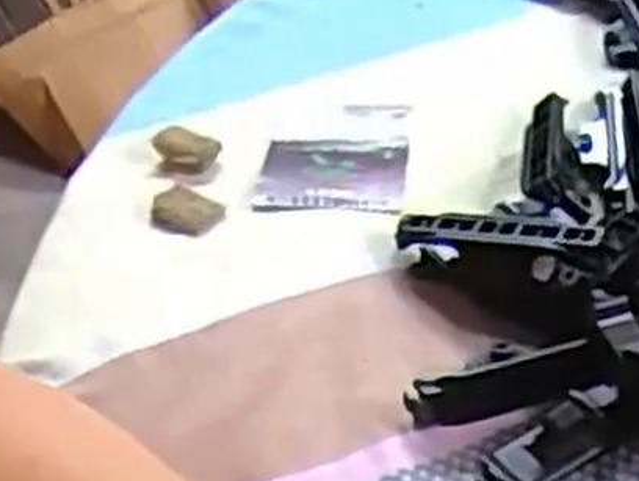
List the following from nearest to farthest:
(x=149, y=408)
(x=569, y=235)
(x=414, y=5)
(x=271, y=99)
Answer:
(x=149, y=408)
(x=569, y=235)
(x=271, y=99)
(x=414, y=5)

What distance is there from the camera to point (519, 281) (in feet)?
1.50

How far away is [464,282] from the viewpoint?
47.0 cm

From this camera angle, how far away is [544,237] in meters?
0.46

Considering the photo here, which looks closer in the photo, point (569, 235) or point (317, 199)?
point (569, 235)

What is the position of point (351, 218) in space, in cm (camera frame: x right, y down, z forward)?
(1.3, -0.9, 50.7)

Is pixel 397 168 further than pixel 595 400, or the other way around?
pixel 397 168

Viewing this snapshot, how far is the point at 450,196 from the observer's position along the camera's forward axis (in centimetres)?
52.0

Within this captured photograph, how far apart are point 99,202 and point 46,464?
0.713 feet

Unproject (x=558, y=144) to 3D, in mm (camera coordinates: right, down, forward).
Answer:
(101, -40, 531)

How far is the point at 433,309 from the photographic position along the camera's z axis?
18.32 inches

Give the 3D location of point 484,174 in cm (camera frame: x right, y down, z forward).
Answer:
(7.1, -2.8, 53.7)

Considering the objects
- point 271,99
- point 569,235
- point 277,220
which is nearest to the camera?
point 569,235

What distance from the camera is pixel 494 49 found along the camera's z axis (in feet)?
2.02

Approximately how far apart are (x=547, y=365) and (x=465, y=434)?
37 millimetres

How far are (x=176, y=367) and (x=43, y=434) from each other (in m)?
0.10

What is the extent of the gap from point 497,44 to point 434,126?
0.220ft

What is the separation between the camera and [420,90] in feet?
1.98

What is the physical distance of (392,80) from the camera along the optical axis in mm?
602

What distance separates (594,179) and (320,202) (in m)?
0.12

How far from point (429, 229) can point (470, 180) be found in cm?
5.5

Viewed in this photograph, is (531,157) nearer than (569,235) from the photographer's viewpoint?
No

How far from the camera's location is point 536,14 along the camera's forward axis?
660mm
